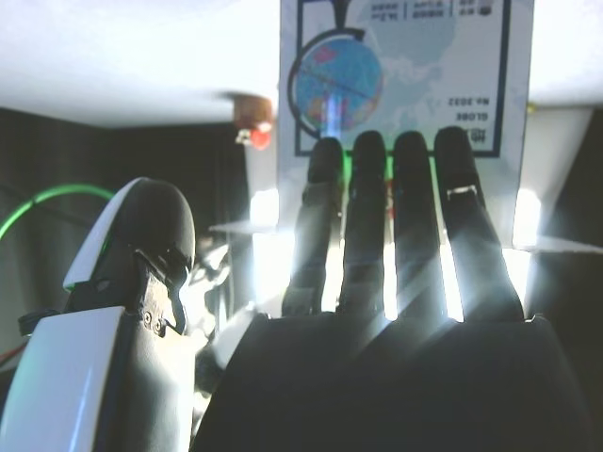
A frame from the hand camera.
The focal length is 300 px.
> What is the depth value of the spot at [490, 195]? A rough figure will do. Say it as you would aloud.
seventeen centimetres
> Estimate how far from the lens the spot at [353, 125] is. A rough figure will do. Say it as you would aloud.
eighteen centimetres
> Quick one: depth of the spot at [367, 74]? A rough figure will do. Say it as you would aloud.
seventeen centimetres
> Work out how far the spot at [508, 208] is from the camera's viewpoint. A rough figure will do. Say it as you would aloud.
seventeen centimetres
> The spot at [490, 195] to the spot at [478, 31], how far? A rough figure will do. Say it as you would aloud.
nine centimetres
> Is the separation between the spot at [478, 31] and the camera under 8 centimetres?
nope
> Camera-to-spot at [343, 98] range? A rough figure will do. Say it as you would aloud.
eighteen centimetres
